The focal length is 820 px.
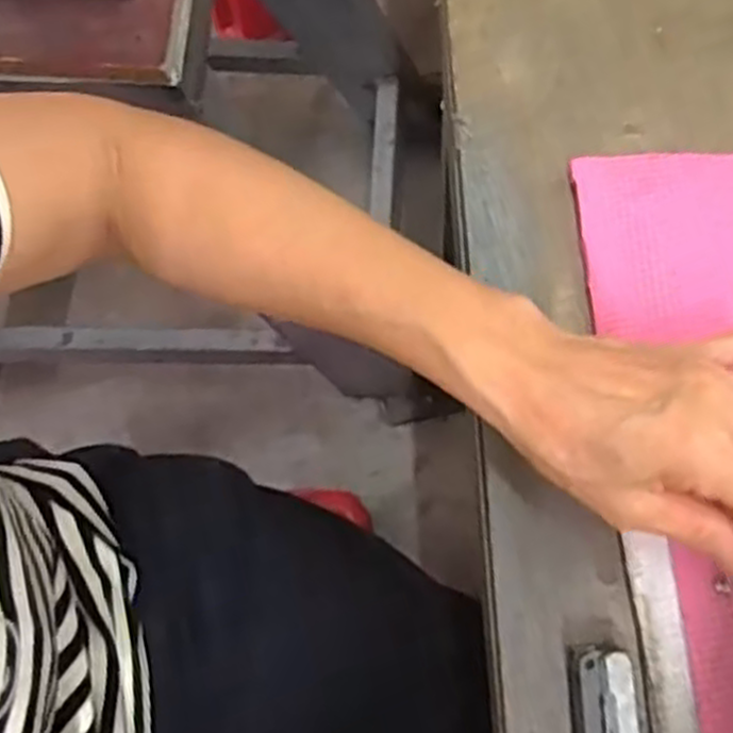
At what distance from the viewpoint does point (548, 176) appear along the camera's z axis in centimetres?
41.7

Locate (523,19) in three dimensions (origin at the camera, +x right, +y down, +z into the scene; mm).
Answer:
(90, -199, 439)

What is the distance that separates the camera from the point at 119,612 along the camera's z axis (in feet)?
1.553

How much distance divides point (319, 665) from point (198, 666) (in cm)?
8.6

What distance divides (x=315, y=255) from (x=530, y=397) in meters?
0.104

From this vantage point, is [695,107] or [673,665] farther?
[695,107]

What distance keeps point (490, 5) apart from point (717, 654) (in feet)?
1.139

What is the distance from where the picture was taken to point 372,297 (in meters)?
0.338

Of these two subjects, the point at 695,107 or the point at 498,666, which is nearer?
the point at 498,666

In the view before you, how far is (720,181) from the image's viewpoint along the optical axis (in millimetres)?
395

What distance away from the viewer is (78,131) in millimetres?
353

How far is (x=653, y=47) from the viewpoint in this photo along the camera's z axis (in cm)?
42.6

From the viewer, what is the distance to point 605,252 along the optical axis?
39.6cm

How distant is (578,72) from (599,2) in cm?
5.1

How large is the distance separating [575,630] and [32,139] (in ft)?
1.002

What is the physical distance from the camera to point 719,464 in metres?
0.299

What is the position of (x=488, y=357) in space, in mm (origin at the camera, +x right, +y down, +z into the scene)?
(50, -5, 329)

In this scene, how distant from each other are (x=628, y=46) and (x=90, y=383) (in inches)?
33.58

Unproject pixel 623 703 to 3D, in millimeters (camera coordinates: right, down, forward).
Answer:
(104, 129, 340)

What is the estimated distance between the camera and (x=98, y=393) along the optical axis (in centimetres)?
111.3
